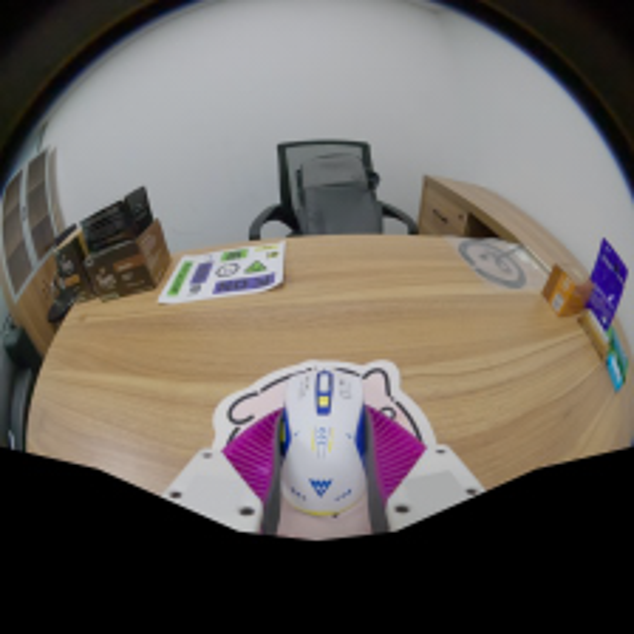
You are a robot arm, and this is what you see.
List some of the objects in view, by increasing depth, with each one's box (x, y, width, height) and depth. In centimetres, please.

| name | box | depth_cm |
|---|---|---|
| white cartoon mouse pad | [164, 359, 320, 182] | 6.7 |
| brown cardboard box | [85, 218, 85, 82] | 31.9 |
| white sticker sheet | [158, 241, 128, 62] | 37.3 |
| black office chair | [249, 142, 170, 99] | 93.0 |
| wooden drawer cabinet | [419, 187, 51, 48] | 94.7 |

